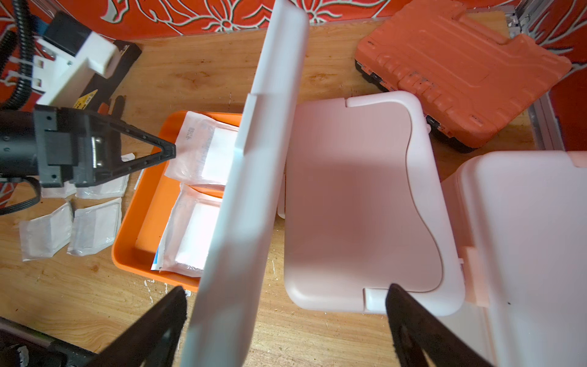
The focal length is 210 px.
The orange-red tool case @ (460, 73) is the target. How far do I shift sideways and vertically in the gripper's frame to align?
Right by 277 mm, then up by 83 mm.

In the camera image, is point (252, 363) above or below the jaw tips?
Below.

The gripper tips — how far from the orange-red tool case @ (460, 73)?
Roughly 423 mm.

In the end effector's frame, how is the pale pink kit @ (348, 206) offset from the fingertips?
Right by 59 mm, then down by 24 mm, then forward by 107 mm.

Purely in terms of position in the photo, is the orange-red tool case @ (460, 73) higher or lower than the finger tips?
Higher.

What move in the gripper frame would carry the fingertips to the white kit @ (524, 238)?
Right by 190 mm, then down by 26 mm, then forward by 67 mm.

